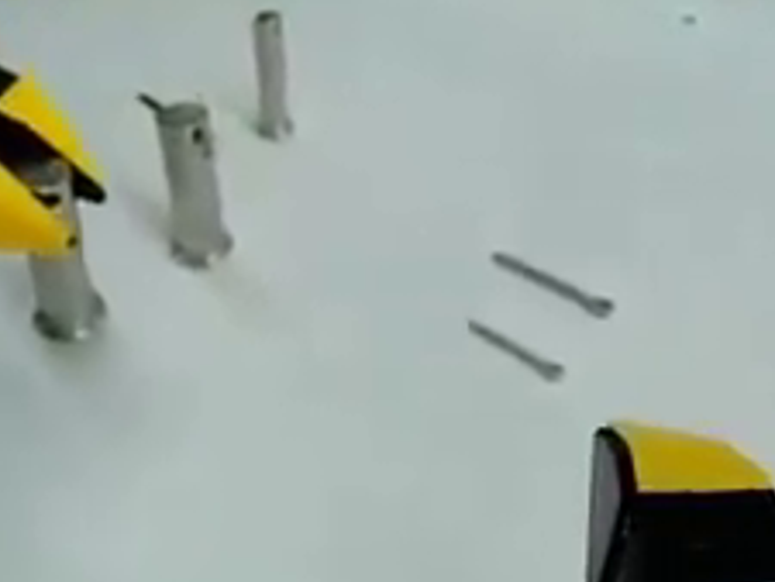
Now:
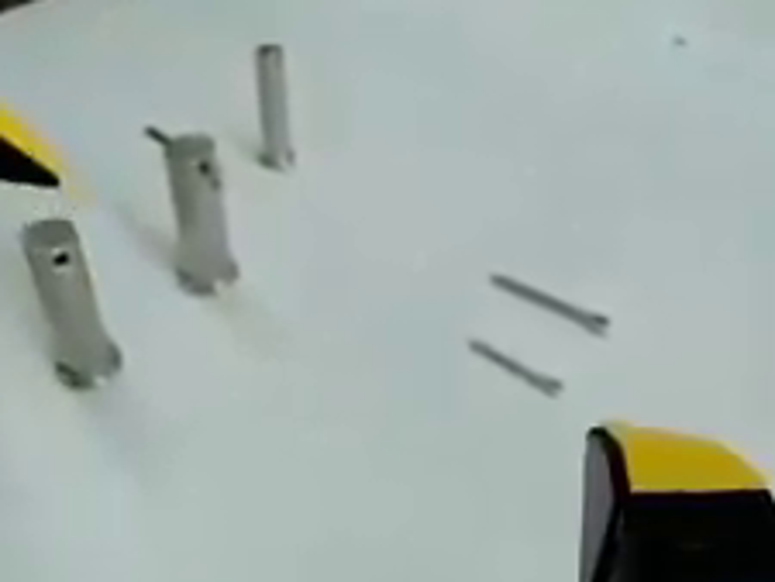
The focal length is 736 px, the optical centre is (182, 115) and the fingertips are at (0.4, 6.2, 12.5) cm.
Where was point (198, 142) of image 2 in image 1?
[191, 110]
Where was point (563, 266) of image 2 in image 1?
[565, 248]
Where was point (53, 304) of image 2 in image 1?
[45, 274]
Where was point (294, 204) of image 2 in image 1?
[290, 175]
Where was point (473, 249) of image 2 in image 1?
[473, 226]
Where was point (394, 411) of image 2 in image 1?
[391, 391]
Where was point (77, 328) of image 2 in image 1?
[70, 299]
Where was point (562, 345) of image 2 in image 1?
[565, 328]
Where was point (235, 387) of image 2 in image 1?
[230, 362]
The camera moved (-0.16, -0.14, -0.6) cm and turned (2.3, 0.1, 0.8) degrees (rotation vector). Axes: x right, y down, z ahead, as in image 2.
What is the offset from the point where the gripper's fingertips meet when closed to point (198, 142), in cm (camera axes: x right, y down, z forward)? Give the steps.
In image 1: (191, 110)
Lens distortion: small
Corrected for the turn = (191, 110) rotated by (-2.3, -0.1, -0.8) degrees = (190, 139)
Parallax in x = 190 - 198 = -8 px, too small to triangulate
Depth by eye ≈ 27.5 cm
Right of the camera = (x - centre x) * depth / focal length = (198 - 182) * 27.5 / 736 = 0.6 cm
Down from the camera = (y - centre y) * depth / focal length = (142 - 115) * 27.5 / 736 = 1.0 cm
From the fingertips = (right, down, depth) - fingertips = (0.6, 1.0, 27.5) - (0.4, 6.2, 12.5) = (0.2, -5.2, 15.0) cm
Between the fingers? no
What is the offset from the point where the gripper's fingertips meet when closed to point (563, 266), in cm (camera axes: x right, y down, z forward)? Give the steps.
In image 1: (565, 248)
Lens distortion: too large to triangulate
Depth by eye ≈ 27.2 cm
Right of the camera ≈ 15.8 cm
Down from the camera ≈ 6.3 cm
From the fingertips = (right, down, depth) - fingertips = (15.8, 6.3, 27.2) - (0.4, 6.2, 12.5) = (15.4, 0.1, 14.7) cm
Between the fingers? no
